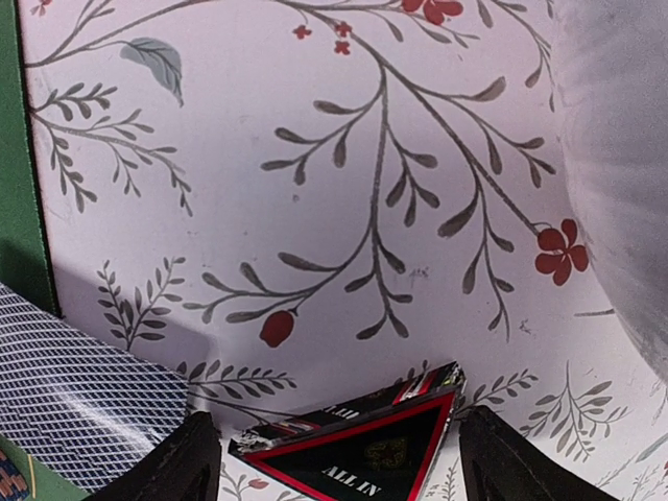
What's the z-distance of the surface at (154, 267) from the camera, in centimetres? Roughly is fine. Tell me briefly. Depth: 9 centimetres.
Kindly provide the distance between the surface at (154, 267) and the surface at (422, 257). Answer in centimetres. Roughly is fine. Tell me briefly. 7 centimetres
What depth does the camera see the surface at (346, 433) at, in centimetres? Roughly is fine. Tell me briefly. Roughly 8 centimetres.
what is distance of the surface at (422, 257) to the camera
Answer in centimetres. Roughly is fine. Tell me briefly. It's roughly 9 centimetres from the lens.
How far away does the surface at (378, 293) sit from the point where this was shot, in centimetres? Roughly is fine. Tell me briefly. Somewhere near 9 centimetres.
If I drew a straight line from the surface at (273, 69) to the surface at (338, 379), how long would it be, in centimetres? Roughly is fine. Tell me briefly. Roughly 8 centimetres in a straight line.
